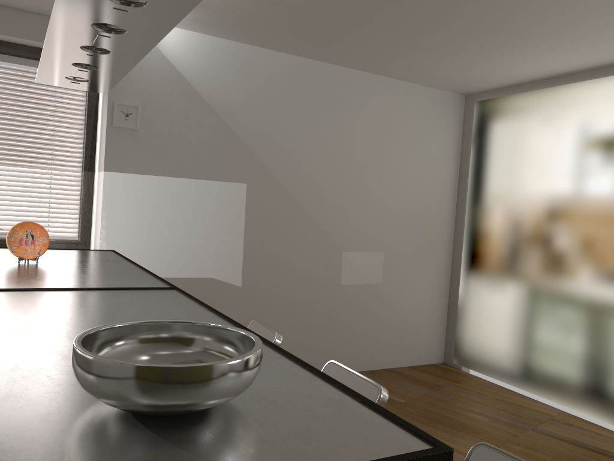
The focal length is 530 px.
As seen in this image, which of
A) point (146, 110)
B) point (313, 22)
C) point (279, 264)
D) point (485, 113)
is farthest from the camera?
point (485, 113)

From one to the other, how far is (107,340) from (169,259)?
316 cm

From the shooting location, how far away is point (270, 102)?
436cm

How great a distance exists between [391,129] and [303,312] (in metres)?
1.88

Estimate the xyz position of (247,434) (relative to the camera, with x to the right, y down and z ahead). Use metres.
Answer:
(-0.09, 0.30, 0.80)

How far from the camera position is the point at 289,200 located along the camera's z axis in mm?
4511

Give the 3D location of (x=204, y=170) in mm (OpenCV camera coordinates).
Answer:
(-794, -468, 4132)

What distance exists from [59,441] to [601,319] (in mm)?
4231

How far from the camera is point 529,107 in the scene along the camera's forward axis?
471 cm

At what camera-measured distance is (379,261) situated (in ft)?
16.5

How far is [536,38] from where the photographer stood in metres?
3.62

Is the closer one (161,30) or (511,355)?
(161,30)

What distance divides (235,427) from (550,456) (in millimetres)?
3321

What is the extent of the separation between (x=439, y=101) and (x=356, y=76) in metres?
1.00

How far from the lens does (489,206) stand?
16.6 feet

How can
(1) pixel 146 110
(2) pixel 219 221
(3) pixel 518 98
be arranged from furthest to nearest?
(3) pixel 518 98, (2) pixel 219 221, (1) pixel 146 110

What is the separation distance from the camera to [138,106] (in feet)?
12.6

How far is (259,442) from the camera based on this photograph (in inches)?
30.4

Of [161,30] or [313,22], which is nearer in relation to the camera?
[161,30]

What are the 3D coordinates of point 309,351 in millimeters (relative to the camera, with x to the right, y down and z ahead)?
(19, 1070, 4708)

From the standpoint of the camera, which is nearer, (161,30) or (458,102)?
(161,30)

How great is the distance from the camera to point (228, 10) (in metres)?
3.53

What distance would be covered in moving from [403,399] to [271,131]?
2.44 meters
